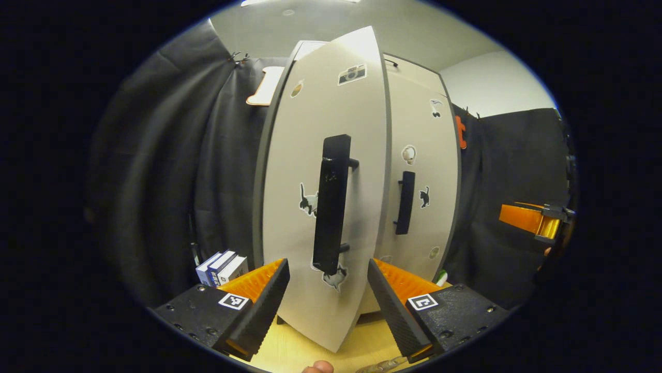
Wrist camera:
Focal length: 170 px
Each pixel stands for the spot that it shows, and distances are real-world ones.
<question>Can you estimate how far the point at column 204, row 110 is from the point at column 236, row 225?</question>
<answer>Around 59.8 cm.</answer>
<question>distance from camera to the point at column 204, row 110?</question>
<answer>Around 46.7 cm.</answer>
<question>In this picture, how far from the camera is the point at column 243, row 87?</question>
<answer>Around 59.7 cm.</answer>
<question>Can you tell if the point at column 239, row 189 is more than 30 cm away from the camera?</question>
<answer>Yes.</answer>
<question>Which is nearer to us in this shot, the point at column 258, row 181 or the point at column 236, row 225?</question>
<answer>The point at column 258, row 181.</answer>
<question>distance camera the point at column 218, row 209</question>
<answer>Around 60.2 cm.</answer>
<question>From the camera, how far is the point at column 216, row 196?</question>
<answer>Around 59.5 cm.</answer>
